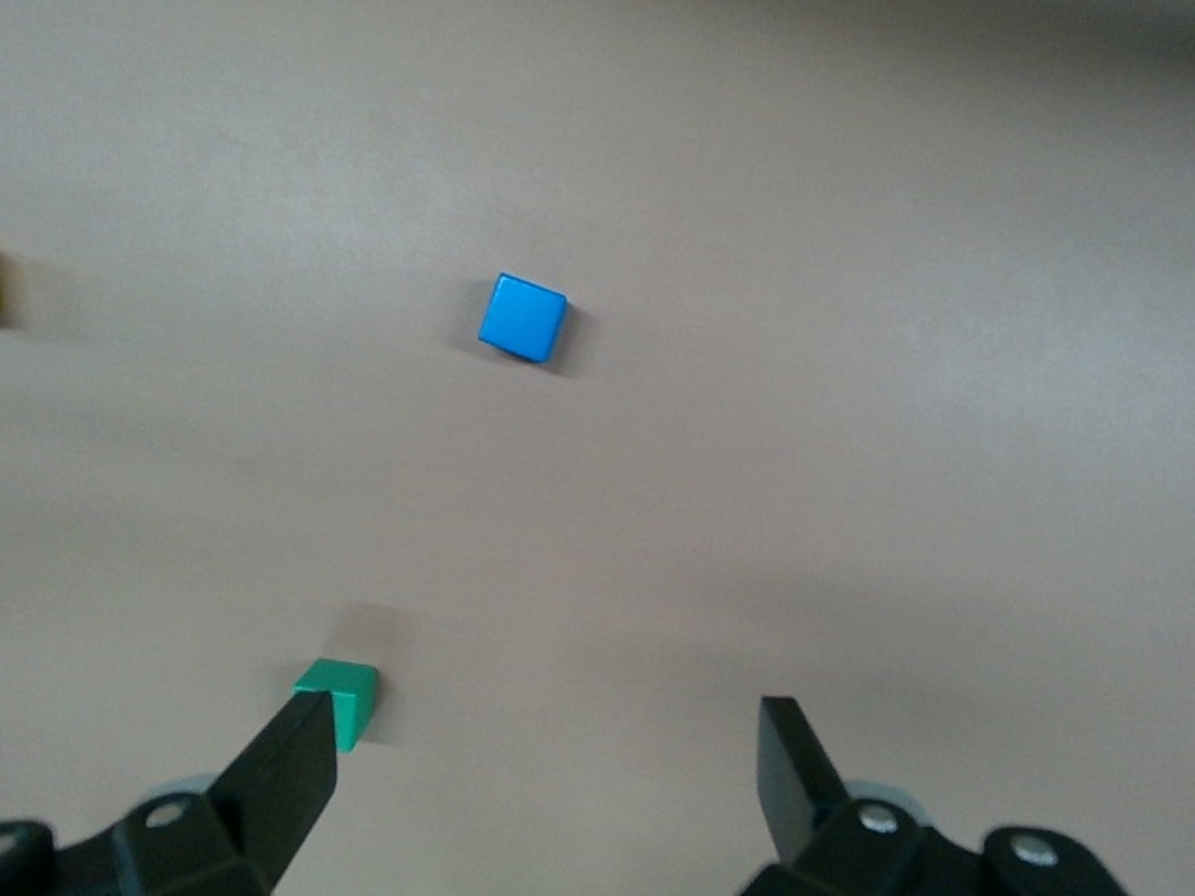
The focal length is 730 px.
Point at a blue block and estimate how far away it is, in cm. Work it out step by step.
Pixel: (525, 316)
Edges: (489, 306), (557, 332)
Size in pixels = sqrt((557 - 489)^2 + (332 - 306)^2) = 73 px
True size: about 5.1 cm
Depth = focal length * true size / size in pixels = 730 * 5.1 / 73 = 51.0 cm
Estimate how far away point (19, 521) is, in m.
0.573
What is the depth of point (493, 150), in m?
0.540
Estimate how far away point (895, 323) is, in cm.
56.1
